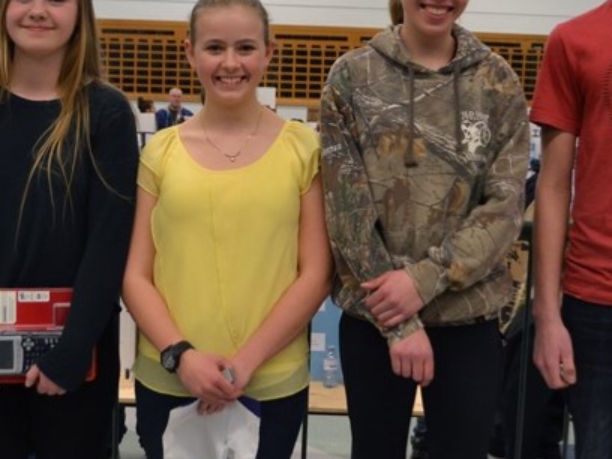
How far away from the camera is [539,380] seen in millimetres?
2409

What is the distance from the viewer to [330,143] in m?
1.71

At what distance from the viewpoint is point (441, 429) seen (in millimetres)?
1731

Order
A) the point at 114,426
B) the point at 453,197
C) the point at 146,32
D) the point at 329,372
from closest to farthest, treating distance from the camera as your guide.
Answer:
the point at 453,197, the point at 114,426, the point at 329,372, the point at 146,32

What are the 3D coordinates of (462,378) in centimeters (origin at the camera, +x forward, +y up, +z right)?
(171, -28, 29)

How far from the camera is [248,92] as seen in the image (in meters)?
1.76

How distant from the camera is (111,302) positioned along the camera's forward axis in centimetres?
177

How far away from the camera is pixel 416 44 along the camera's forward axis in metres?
1.74

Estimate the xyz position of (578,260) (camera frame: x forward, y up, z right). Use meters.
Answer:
(1.74, -0.06, 0.52)

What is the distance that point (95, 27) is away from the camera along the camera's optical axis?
1821mm

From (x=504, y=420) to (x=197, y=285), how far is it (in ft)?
3.98

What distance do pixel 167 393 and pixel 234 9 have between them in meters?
0.74

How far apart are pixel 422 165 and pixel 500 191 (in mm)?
154

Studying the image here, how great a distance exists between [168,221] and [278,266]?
8.7 inches

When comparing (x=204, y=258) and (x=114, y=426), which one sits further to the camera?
(x=114, y=426)

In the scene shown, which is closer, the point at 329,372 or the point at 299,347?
the point at 299,347

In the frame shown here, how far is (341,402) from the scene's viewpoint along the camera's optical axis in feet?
12.7

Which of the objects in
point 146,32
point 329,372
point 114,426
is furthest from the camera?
point 146,32

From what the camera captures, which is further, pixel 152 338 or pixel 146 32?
pixel 146 32

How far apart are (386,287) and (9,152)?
29.2 inches

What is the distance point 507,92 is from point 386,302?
465 mm

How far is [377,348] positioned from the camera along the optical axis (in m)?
1.72

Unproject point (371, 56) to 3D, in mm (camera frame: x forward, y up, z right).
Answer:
(1728, 328, 124)
